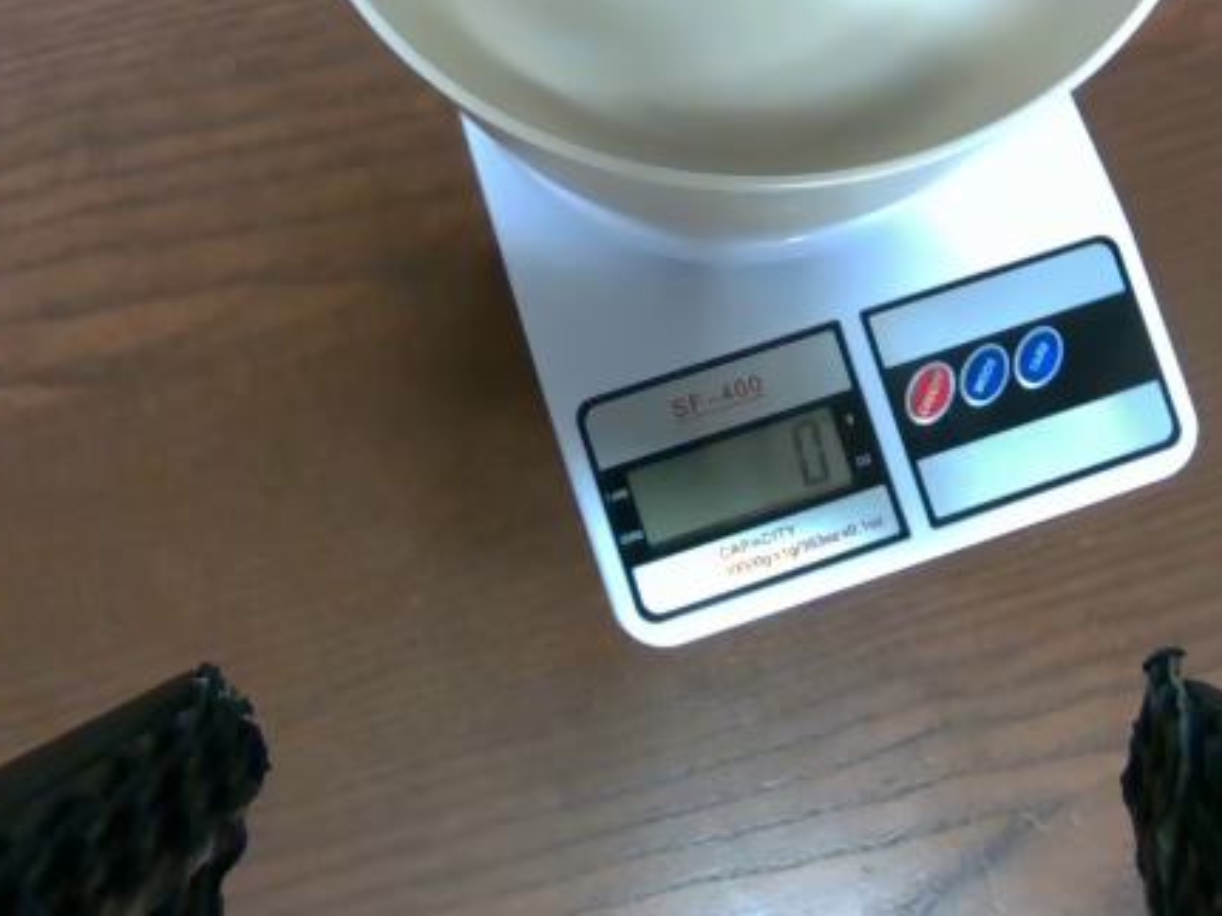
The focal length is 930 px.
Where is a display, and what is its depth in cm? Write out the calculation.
Pixel: (775, 466)
Edge pixels: (640, 511), (842, 444)
Size in pixels = √((842 − 640)² + (511 − 444)²) = 213 px
Real size ≈ 5.1 cm
Distance from the camera = focal length × real size / size in pixels = 930 × 5.1 / 213 = 22.3 cm
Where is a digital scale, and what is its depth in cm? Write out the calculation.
Pixel: (854, 404)
Edge pixels: (545, 394), (1120, 210)
Size in pixels = √((1120 − 545)² + (394 − 210)²) = 604 px
Real size ≈ 15.0 cm
Distance from the camera = focal length × real size / size in pixels = 930 × 15.0 / 604 = 23.1 cm
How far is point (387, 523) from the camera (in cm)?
23.6
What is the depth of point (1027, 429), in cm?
22.5
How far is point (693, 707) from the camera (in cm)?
22.8
